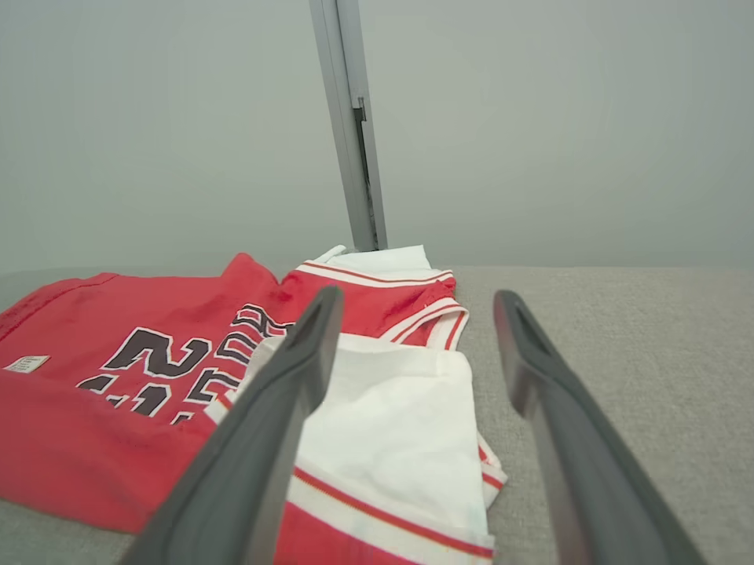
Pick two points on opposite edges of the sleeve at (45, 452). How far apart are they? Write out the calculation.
Physical size ≈ 6.1 cm
Edge pixels: (28, 506), (68, 386)
Size in the image = sqrt((68 - 28)^2 + (506 - 386)^2) = 126 px
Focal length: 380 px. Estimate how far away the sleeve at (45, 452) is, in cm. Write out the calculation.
Distance from the camera = focal length * physical size / size in the image = 380 * 6.1 / 126 = 18.4 cm
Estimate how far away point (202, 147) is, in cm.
64.8
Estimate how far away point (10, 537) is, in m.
0.171
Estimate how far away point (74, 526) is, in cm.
17.4
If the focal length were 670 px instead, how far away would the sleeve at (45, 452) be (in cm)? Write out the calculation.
Distance from the camera = focal length * physical size / size in the image = 670 * 6.1 / 126 = 32.4 cm
